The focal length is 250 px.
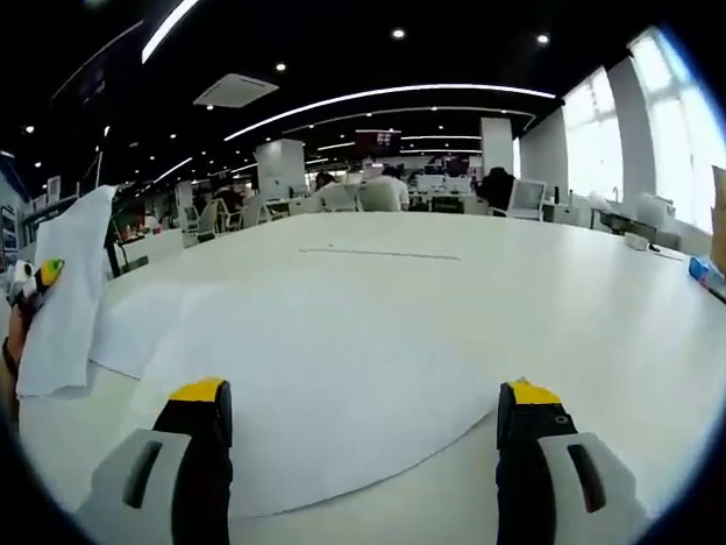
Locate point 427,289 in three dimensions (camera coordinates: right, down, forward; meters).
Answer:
(0.069, 0.018, 0.255)

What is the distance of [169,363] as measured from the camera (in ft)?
0.459

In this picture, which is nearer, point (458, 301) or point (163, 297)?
point (458, 301)

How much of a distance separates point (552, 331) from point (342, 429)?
0.179m

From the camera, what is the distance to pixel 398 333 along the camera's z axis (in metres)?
0.183

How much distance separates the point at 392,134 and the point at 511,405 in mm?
3134

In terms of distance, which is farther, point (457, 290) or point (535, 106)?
point (535, 106)

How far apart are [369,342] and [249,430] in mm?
103

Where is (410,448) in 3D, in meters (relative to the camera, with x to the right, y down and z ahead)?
(0.022, 0.081, 0.090)

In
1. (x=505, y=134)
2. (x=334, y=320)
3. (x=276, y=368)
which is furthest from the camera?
(x=505, y=134)

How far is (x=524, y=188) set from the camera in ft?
6.077

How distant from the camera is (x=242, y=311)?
0.746 feet

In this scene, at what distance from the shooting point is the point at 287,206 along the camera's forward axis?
11.895ft

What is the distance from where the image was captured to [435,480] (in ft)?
0.236

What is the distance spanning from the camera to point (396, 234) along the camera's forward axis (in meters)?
0.526

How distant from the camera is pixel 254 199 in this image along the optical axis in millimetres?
2050

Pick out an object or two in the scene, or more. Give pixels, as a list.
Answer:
- bright windows (671, 144)
